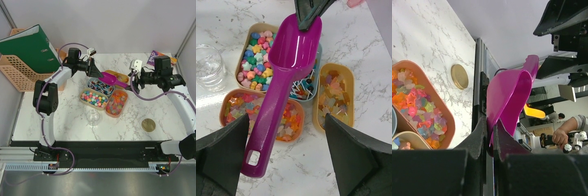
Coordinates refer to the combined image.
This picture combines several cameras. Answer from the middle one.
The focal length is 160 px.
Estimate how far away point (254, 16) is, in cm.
47.3
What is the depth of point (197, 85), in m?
0.391
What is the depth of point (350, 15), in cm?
55.3
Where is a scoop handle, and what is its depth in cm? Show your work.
Pixel: (264, 123)
Endpoints: (250, 177), (283, 69)
Size in pixels = √((283 - 250)² + (177 - 69)²) = 113 px
True size ≈ 10.8 cm
Depth = focal length · true size / size in pixels = 160 · 10.8 / 113 = 15.3 cm
